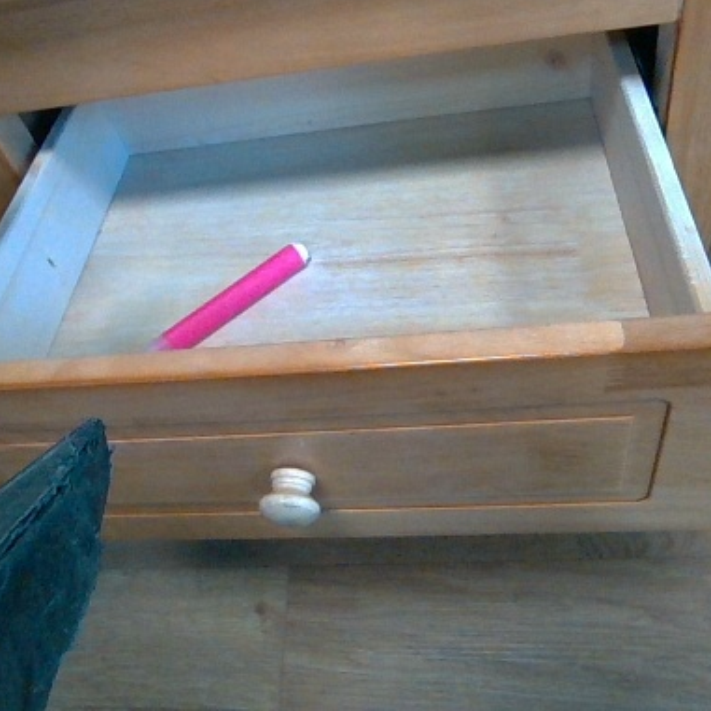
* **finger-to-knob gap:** 208 mm
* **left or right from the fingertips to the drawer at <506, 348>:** right
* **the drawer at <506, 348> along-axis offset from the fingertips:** 124 mm
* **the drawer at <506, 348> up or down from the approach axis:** down
